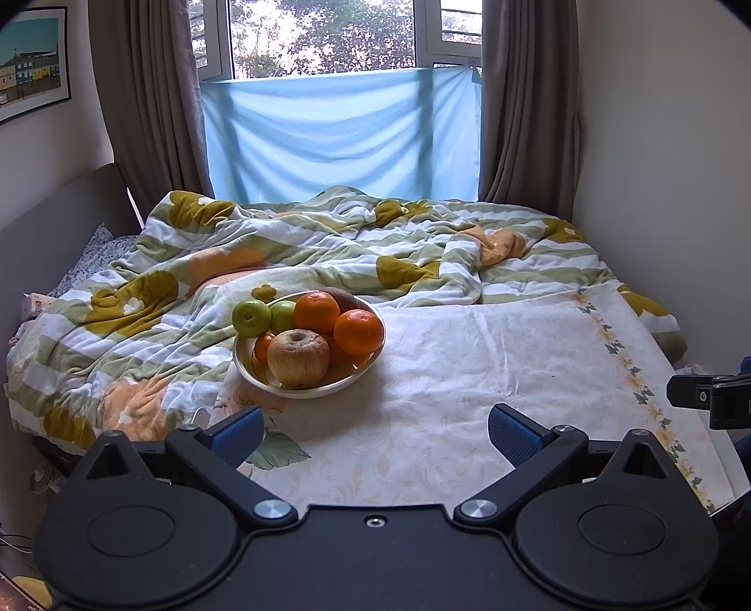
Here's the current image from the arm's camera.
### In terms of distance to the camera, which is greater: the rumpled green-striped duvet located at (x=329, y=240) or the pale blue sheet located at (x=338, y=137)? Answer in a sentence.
Of the rumpled green-striped duvet located at (x=329, y=240) and the pale blue sheet located at (x=338, y=137), the one farther from the camera is the pale blue sheet.

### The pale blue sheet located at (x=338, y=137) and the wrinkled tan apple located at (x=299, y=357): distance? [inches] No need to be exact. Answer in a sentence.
A string stretched from the pale blue sheet located at (x=338, y=137) to the wrinkled tan apple located at (x=299, y=357) would measure 54 in.

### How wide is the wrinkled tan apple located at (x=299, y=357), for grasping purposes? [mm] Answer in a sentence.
The real width of the wrinkled tan apple located at (x=299, y=357) is roughly 70 mm.

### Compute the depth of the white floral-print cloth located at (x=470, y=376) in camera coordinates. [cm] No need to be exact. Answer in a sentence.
The white floral-print cloth located at (x=470, y=376) appears at a camera distance of 41 cm.

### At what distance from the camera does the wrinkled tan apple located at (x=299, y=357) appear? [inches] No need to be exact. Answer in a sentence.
The estimated depth of the wrinkled tan apple located at (x=299, y=357) from the camera is 14 in.

